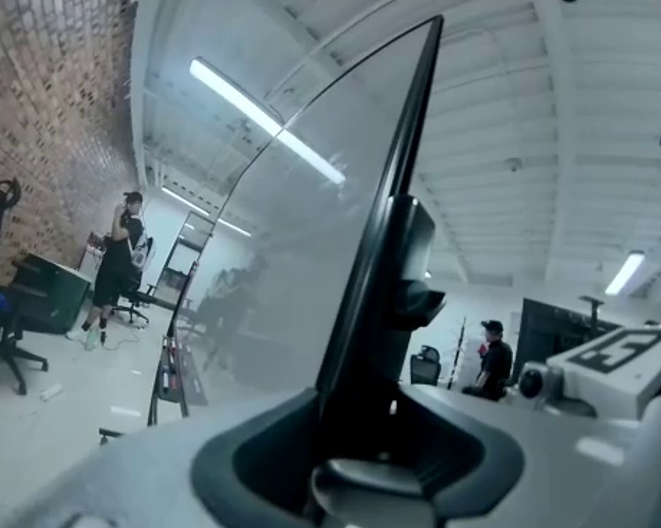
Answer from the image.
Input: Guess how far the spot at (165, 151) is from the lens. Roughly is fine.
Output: 2.8 m
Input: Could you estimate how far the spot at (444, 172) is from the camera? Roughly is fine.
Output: 1.8 m
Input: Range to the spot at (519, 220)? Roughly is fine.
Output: 1.8 m
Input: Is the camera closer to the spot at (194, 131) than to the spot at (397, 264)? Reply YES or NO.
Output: NO
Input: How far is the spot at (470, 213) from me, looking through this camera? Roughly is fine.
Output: 2.1 m
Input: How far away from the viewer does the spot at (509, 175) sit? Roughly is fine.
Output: 1.5 m
